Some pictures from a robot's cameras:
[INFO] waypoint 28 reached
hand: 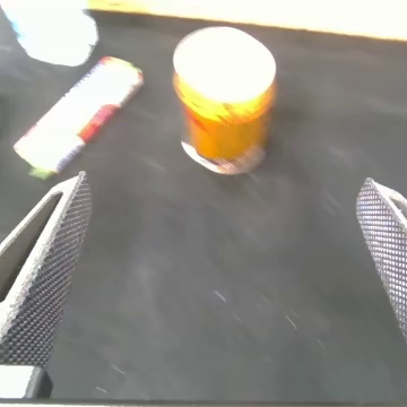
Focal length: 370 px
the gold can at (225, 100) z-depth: 235 mm
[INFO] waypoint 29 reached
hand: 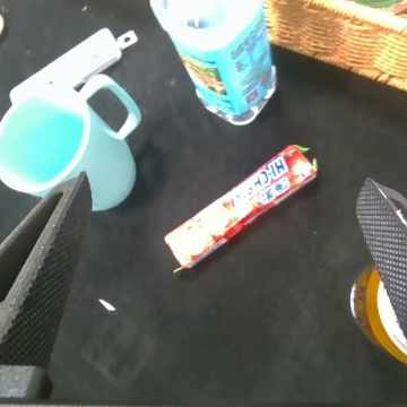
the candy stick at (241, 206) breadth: 30 mm
